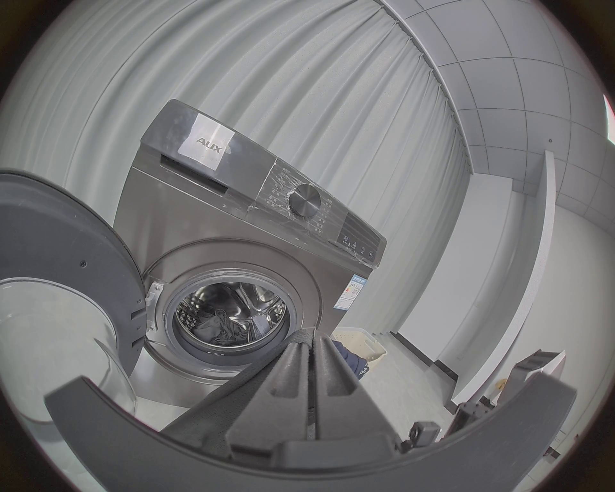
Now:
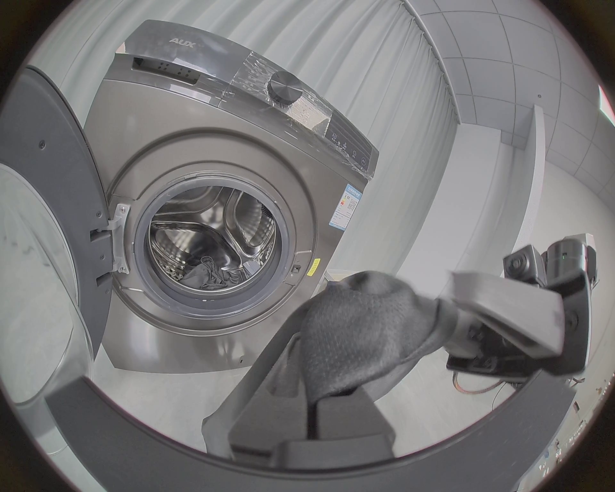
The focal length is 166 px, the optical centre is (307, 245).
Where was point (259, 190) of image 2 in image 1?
[275, 285]
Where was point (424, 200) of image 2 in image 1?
[434, 254]
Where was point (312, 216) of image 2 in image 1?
[319, 302]
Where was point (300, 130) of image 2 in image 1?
[315, 238]
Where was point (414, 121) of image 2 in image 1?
[428, 179]
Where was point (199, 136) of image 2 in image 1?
[226, 242]
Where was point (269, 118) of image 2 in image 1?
[288, 229]
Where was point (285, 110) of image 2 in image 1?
[303, 223]
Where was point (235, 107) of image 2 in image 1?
[259, 221]
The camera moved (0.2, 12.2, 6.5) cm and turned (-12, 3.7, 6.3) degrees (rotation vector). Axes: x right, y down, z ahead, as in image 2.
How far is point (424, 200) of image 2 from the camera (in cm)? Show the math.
Same point in image 1: (434, 254)
Lens distortion: too large to triangulate
Depth ~ 180.4 cm
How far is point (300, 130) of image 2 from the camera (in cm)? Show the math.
Same point in image 1: (315, 238)
Lens distortion: too large to triangulate
Depth ~ 26.2 cm
